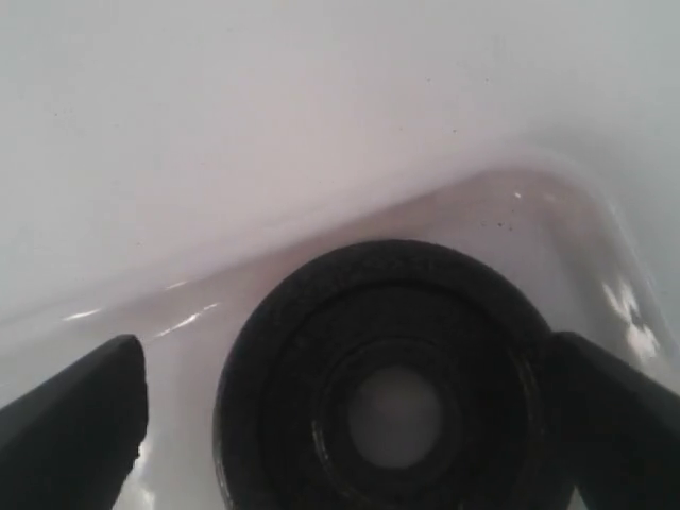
1. What is the distance between the camera and the point at [657, 325]? Give it in cm. No need to be exact.
16 cm.
2. Depth of the point at [369, 82] from the viewer? Give it in cm. No need to be exact.
18 cm.
3. Estimate the camera's range to the point at [334, 294]. Give it in cm. No need to be exact.
13 cm.
